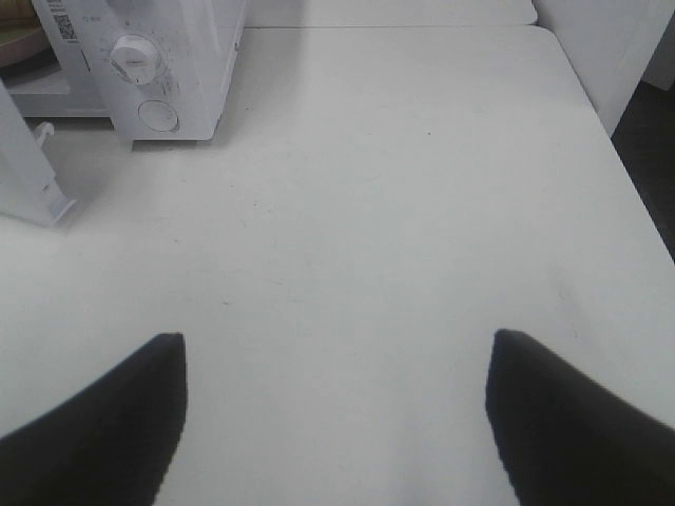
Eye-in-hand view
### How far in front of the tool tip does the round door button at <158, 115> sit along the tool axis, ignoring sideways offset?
Roughly 40.3cm ahead of the tips.

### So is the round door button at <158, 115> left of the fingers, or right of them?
Left, as far as I can tell.

